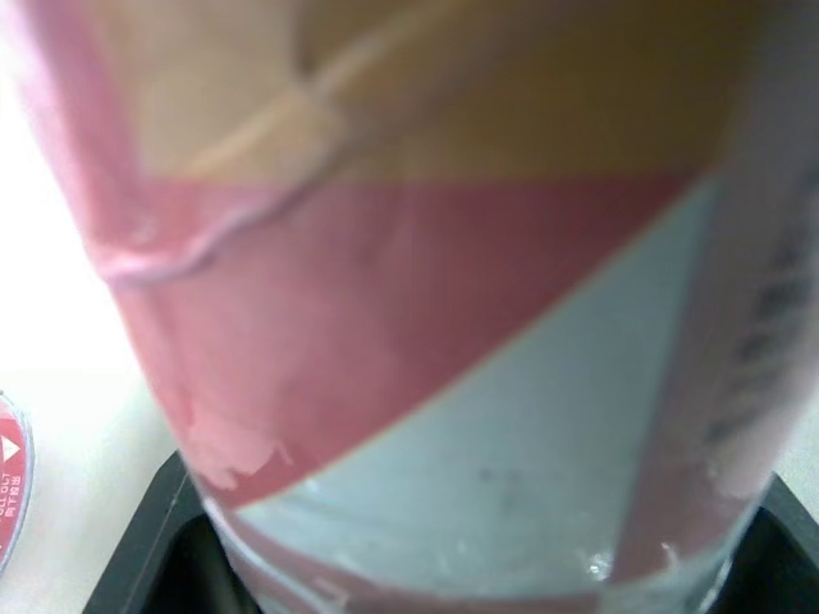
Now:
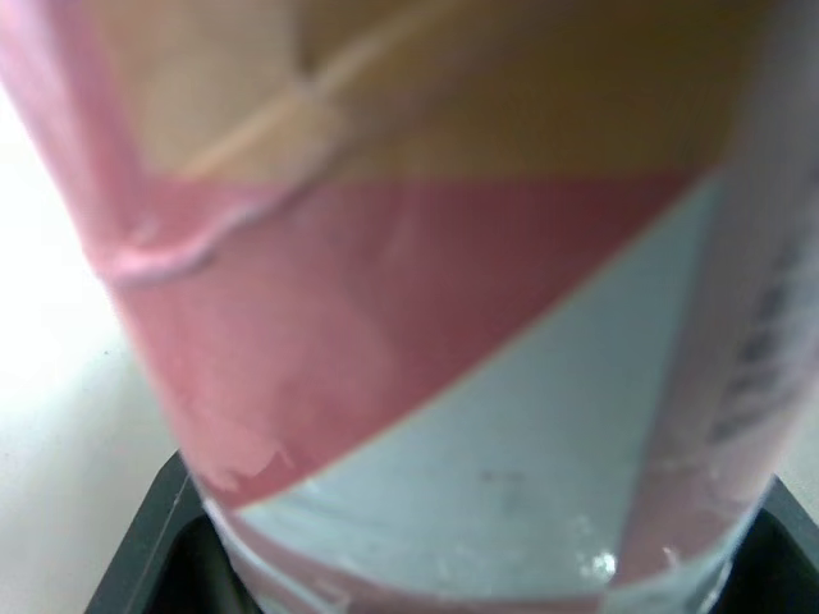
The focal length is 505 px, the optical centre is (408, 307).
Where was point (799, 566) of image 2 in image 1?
on the gripper
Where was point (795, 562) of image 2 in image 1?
on the gripper
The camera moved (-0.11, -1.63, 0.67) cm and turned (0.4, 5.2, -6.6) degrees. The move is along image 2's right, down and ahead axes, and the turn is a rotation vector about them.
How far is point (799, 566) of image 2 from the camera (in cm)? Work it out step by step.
In image 1: it moves with the camera, so can't triangulate
Depth ≈ 6.0 cm
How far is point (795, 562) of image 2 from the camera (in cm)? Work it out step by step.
In image 1: it moves with the camera, so can't triangulate
Depth ≈ 6.1 cm
